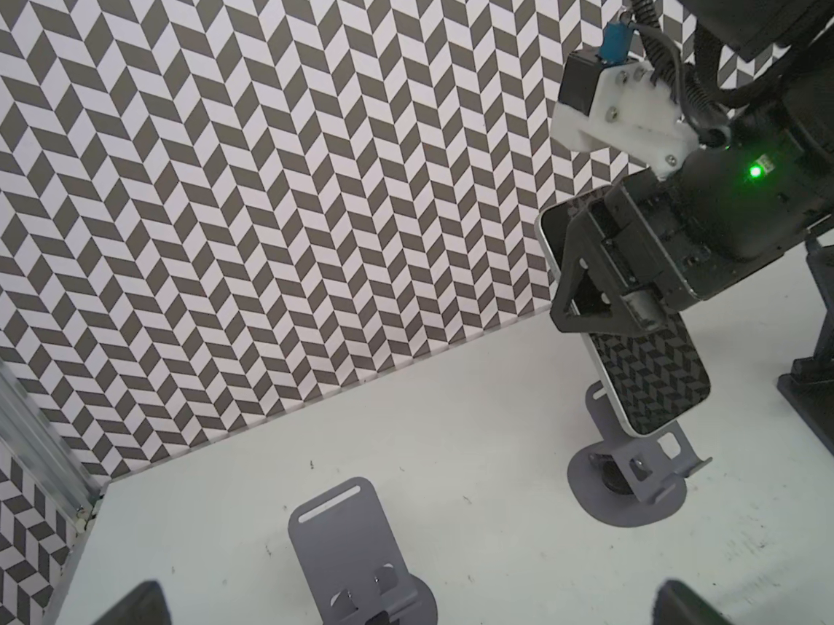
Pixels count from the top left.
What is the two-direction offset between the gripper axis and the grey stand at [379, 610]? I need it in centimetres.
0.8 cm to the left, 20.6 cm down
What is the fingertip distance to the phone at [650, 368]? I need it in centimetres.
approximately 26.4 cm
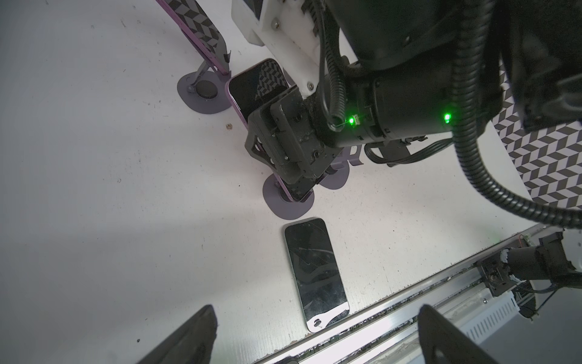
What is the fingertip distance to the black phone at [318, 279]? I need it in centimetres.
approximately 22.6 cm
